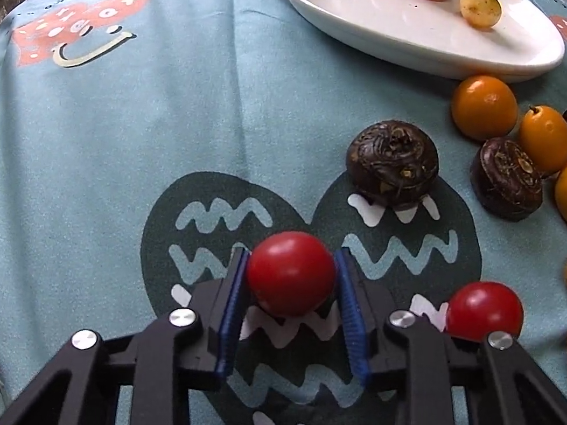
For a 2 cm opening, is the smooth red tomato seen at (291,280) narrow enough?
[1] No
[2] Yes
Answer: [1] No
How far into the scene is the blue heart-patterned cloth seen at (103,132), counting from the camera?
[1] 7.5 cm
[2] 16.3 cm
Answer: [2] 16.3 cm
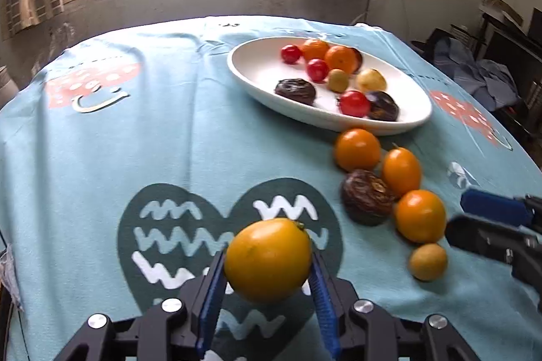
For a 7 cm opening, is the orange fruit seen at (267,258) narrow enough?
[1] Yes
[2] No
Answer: [1] Yes
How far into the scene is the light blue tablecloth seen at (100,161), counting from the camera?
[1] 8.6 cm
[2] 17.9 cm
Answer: [2] 17.9 cm
